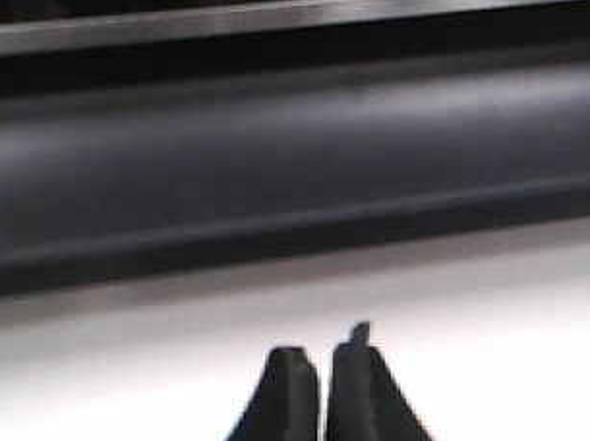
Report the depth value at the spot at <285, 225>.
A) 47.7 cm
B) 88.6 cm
A

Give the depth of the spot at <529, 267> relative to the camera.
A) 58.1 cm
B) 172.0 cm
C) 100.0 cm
A

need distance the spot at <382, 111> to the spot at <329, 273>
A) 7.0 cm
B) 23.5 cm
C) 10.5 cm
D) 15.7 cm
C

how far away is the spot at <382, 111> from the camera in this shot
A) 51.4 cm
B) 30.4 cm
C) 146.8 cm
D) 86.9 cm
A

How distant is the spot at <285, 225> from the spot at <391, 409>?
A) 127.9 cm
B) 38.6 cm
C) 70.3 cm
B

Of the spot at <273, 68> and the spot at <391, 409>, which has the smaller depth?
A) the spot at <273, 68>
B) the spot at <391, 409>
B

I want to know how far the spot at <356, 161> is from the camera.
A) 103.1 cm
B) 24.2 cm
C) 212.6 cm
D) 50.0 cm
D

